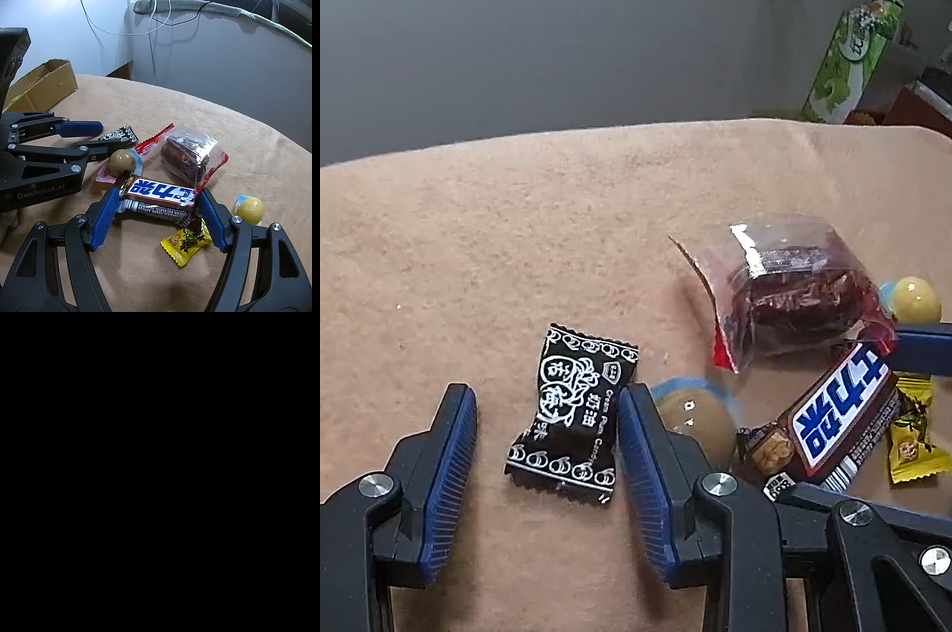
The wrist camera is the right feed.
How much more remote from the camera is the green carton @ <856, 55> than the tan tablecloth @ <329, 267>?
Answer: approx. 55.5 centimeters
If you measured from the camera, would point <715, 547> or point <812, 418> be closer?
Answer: point <715, 547>
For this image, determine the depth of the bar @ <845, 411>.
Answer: approx. 13.1 centimeters
